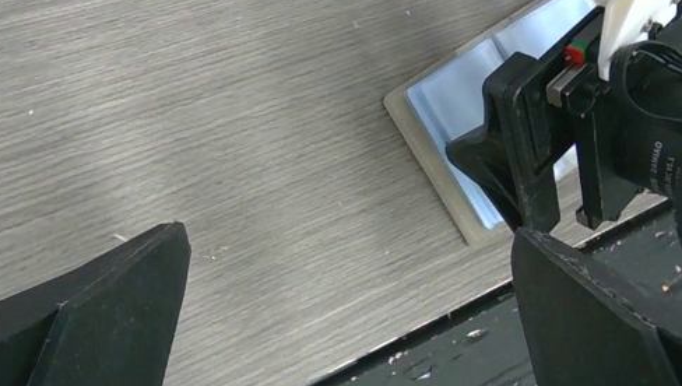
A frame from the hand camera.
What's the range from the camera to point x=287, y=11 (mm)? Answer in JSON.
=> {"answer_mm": 329}
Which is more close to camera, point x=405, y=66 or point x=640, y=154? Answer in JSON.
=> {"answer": "point x=640, y=154"}
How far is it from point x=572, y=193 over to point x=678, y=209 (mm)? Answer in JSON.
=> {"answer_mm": 236}
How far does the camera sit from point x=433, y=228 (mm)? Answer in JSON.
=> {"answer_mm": 351}
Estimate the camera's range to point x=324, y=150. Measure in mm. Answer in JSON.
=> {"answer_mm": 332}
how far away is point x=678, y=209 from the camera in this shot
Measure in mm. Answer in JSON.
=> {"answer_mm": 154}
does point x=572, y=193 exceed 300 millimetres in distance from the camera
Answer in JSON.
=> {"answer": true}
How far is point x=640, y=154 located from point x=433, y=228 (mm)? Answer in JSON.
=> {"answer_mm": 142}
